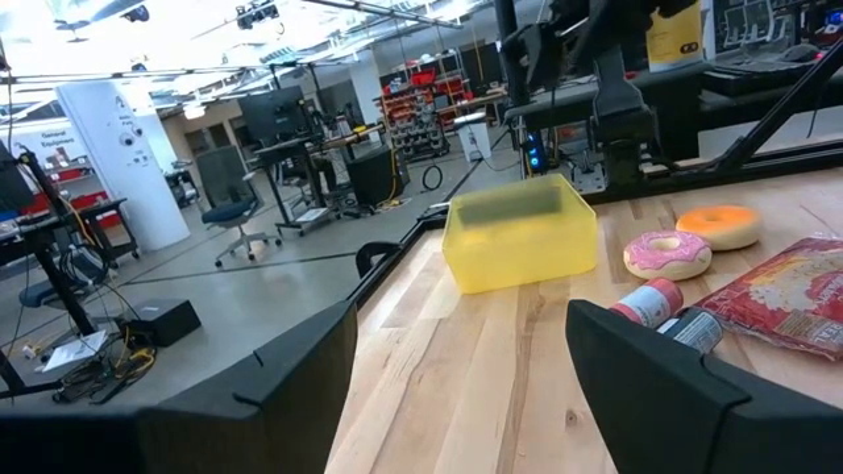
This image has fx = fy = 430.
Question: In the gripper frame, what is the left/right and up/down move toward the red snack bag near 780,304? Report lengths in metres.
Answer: Right: 0.271 metres, down: 0.106 metres.

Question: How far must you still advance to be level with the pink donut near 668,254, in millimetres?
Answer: 312 millimetres.

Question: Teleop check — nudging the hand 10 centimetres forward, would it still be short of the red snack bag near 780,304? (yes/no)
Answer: Yes.

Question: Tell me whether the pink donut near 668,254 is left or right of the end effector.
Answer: Right.

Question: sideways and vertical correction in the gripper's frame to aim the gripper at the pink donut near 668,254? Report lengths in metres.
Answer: Right: 0.241 metres, down: 0.108 metres.

